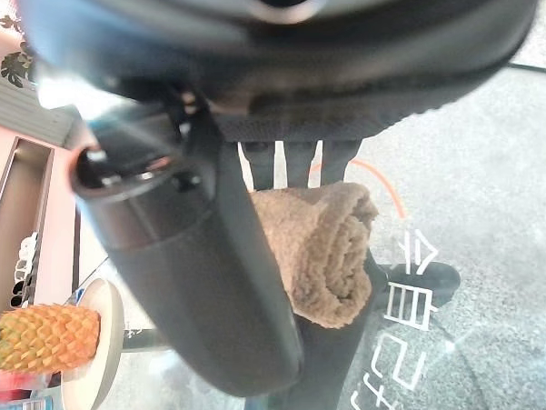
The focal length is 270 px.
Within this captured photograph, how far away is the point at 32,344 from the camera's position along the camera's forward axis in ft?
1.128

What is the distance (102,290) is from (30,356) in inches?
4.44

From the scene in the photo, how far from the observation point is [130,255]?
57mm

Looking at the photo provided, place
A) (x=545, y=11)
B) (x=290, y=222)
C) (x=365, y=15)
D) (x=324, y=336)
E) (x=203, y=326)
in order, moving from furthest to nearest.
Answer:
(x=545, y=11) → (x=324, y=336) → (x=290, y=222) → (x=203, y=326) → (x=365, y=15)

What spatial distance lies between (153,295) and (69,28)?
2.05 inches

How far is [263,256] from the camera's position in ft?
0.235

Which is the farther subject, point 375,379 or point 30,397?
point 30,397

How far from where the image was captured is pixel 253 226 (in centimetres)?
6.9

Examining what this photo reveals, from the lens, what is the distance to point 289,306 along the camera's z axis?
0.084m

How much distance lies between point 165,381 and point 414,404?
0.301m

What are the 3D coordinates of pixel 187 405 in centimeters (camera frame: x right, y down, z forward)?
(-9.4, 22.0, 29.0)

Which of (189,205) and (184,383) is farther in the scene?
(184,383)

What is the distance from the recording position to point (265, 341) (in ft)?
0.249

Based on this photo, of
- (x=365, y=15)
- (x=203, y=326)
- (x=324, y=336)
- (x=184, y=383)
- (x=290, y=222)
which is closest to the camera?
(x=365, y=15)

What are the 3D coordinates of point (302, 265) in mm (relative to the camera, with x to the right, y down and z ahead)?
(15, 30, 133)

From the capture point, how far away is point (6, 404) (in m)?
0.438

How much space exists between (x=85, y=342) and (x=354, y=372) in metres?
0.397

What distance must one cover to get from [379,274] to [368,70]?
0.510 feet

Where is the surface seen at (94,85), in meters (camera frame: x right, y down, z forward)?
(-0.033, -0.022, 0.051)

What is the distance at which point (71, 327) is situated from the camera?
37.8cm

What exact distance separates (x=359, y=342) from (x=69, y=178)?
0.590 feet

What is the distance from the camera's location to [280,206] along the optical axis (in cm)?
14.5
